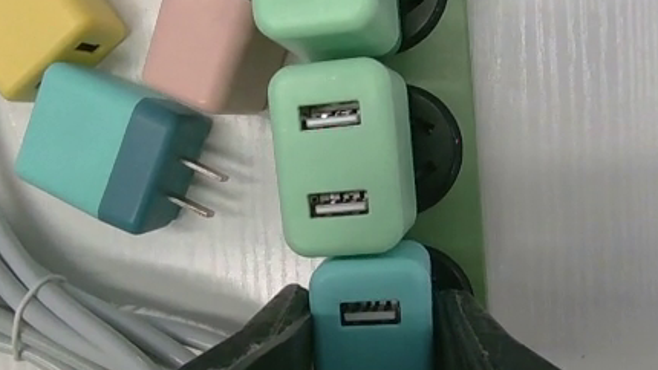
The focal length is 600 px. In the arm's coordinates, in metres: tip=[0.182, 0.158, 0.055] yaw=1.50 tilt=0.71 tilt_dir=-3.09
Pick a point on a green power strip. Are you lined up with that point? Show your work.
Green power strip: at (458, 66)
Going straight down, the gripper lands at: (376, 304)
Gap right in the picture ~ 0.020 m
Gap up in the picture ~ 0.061 m
Picture right, in the arm's axes = (cos(yaw), sin(yaw)) = (cos(1.50), sin(1.50)) = (0.071, 0.997)
Picture up, in the arm's axes = (-sin(yaw), cos(yaw)) = (-0.997, 0.071)
Move = gap right * picture right + gap up * picture up = 0.020 * (0.071, 0.997) + 0.061 * (-0.997, 0.071) = (-0.059, 0.024) m
New position = tip + move = (0.182, 0.158) + (-0.059, 0.024) = (0.123, 0.182) m
Distance to move = sqrt((-0.059)**2 + 0.024**2) = 0.064 m
Lined up (within 0.02 m)? 0.064 >= 0.02, so no
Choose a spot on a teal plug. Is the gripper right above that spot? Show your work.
Teal plug: at (372, 366)
Going straight down, the gripper lands at: (376, 304)
Gap right in the picture ~ 0.002 m
Gap up in the picture ~ -0.005 m
Picture right, in the arm's axes = (cos(yaw), sin(yaw)) = (cos(1.50), sin(1.50)) = (0.071, 0.997)
Picture up, in the arm's axes = (-sin(yaw), cos(yaw)) = (-0.997, 0.071)
Move = gap right * picture right + gap up * picture up = 0.002 * (0.071, 0.997) + (-0.005) * (-0.997, 0.071) = (0.005, 0.002) m
New position = tip + move = (0.182, 0.158) + (0.005, 0.002) = (0.187, 0.160) m
Distance to move = sqrt(0.005**2 + 0.002**2) = 0.005 m
Lined up (within 0.02 m)? 0.005 < 0.02, so yes
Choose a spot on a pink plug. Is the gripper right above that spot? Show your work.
Pink plug: at (210, 20)
Going straight down, the gripper lands at: (376, 304)
Gap right in the picture ~ -0.045 m
Gap up in the picture ~ 0.071 m
Picture right, in the arm's axes = (cos(yaw), sin(yaw)) = (cos(1.50), sin(1.50)) = (0.071, 0.997)
Picture up, in the arm's axes = (-sin(yaw), cos(yaw)) = (-0.997, 0.071)
Move = gap right * picture right + gap up * picture up = -0.045 * (0.071, 0.997) + 0.071 * (-0.997, 0.071) = (-0.074, -0.040) m
New position = tip + move = (0.182, 0.158) + (-0.074, -0.040) = (0.108, 0.118) m
Distance to move = sqrt((-0.074)**2 + (-0.040)**2) = 0.084 m
Lined up (within 0.02 m)? 0.084 >= 0.02, so no
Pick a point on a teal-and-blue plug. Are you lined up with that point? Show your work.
Teal-and-blue plug: at (114, 152)
Going straight down, the gripper lands at: (376, 304)
Gap right in the picture ~ -0.082 m
Gap up in the picture ~ 0.036 m
Picture right, in the arm's axes = (cos(yaw), sin(yaw)) = (cos(1.50), sin(1.50)) = (0.071, 0.997)
Picture up, in the arm's axes = (-sin(yaw), cos(yaw)) = (-0.997, 0.071)
Move = gap right * picture right + gap up * picture up = -0.082 * (0.071, 0.997) + 0.036 * (-0.997, 0.071) = (-0.042, -0.079) m
New position = tip + move = (0.182, 0.158) + (-0.042, -0.079) = (0.140, 0.079) m
Distance to move = sqrt((-0.042)**2 + (-0.079)**2) = 0.089 m
Lined up (within 0.02 m)? 0.089 >= 0.02, so no
